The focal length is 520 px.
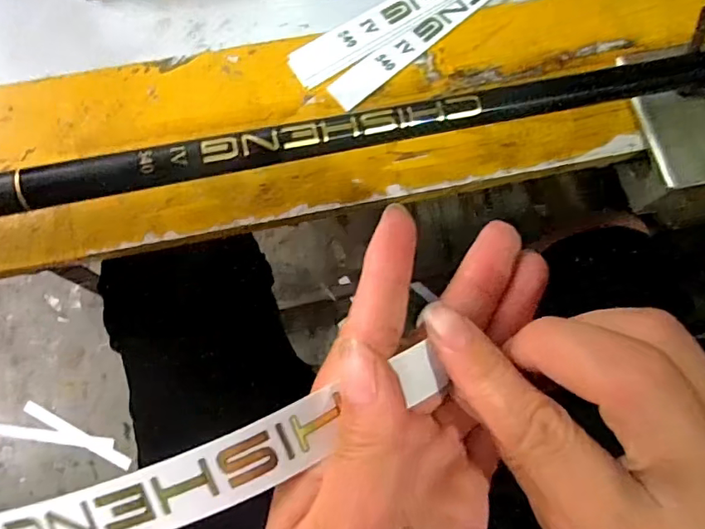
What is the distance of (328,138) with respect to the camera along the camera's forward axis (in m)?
0.254

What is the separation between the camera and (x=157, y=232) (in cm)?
26.6

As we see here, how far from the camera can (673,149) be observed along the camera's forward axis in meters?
0.305

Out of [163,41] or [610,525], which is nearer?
[610,525]

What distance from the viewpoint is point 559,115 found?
30.8cm

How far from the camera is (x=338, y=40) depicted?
0.307 metres

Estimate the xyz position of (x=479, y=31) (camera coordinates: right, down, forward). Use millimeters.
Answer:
(74, -138, 318)

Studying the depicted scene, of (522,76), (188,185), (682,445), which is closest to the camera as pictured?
(682,445)

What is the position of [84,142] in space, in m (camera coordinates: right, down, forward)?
(-0.151, -0.069, 0.275)

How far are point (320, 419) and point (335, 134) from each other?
149 mm

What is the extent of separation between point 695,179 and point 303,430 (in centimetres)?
26.4

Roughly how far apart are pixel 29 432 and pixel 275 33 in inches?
34.61

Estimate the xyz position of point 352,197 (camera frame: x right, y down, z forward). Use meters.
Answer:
(-0.001, -0.037, 0.285)

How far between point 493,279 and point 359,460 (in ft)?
0.247

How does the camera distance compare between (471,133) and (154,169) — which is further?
(471,133)

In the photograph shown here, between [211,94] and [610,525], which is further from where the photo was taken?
[211,94]

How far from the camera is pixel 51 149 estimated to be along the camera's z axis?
0.271 m

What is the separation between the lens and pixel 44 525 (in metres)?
0.150

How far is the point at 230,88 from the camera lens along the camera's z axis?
0.293 meters

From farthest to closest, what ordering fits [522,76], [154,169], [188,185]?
1. [522,76]
2. [188,185]
3. [154,169]

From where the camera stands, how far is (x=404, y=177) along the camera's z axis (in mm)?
291

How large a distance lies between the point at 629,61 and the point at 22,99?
0.347 meters
